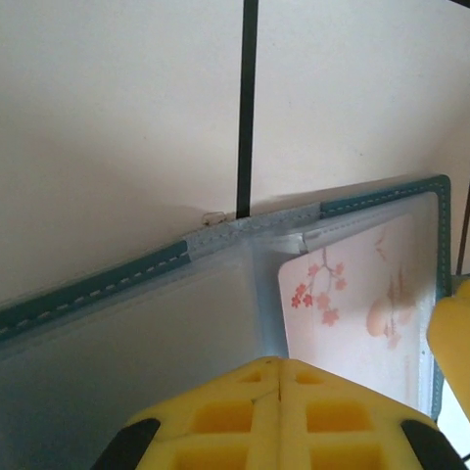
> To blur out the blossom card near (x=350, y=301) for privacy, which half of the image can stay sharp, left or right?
Left
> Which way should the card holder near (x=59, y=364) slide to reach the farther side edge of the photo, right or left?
Right
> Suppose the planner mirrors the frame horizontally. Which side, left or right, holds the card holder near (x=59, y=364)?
Right
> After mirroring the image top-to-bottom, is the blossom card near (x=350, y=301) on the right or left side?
Right
